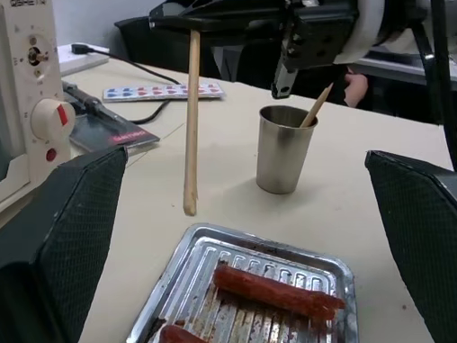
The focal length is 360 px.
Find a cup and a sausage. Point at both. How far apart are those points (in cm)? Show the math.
Cup: pixel (283, 142), depth ≈ 38.8 cm
Sausage: pixel (314, 304), depth ≈ 24.5 cm
Difference across the image ≈ 11.2 cm
Depth difference = 38.8 - 24.5 = 14.3 cm
Straight-line distance = √(difference across the image² + depth difference²) = √(11.2² + 14.3²) = 18.2 cm
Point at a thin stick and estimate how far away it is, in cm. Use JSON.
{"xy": [308, 121], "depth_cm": 38.0}
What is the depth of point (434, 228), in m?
0.071
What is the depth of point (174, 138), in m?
0.509
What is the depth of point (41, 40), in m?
0.306
